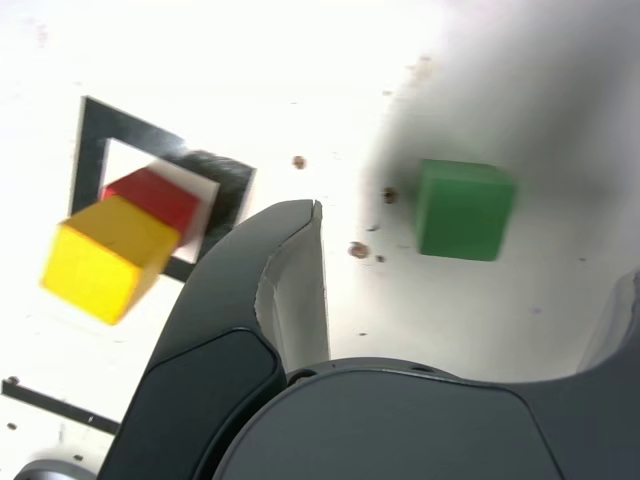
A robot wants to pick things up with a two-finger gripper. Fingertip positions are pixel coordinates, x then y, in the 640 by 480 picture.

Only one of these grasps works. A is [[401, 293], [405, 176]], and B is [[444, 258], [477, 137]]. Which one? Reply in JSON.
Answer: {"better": "B", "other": "finger_hits_object"}

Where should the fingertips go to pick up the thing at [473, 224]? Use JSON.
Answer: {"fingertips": [[453, 265], [459, 127]]}

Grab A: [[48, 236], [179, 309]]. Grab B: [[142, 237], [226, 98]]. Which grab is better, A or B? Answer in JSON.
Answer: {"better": "A", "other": "finger_hits_object"}

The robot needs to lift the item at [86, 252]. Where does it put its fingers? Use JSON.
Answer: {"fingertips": [[77, 192], [149, 305]]}

